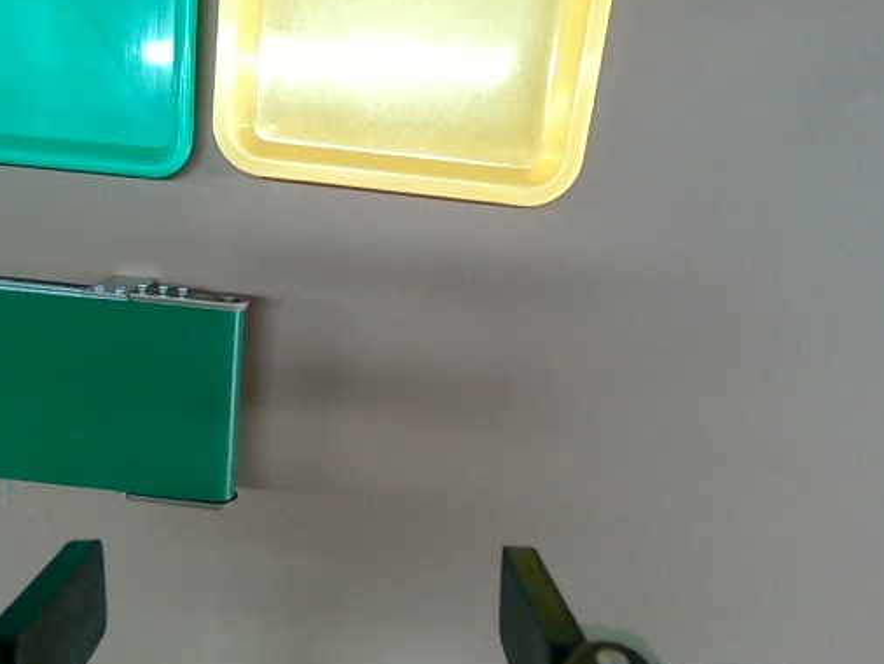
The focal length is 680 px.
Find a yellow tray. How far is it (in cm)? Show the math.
Position in the image: (413, 37)
Edges: (218, 30), (600, 51)
Size in pixels = sqrt((600 - 218)^2 + (51 - 30)^2) = 383 px
Real size ≈ 26.7 cm
Distance from the camera = focal length * real size / size in pixels = 680 * 26.7 / 383 = 47.4 cm
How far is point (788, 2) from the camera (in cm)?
47.3
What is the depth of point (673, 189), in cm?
50.7
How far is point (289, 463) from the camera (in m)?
0.575
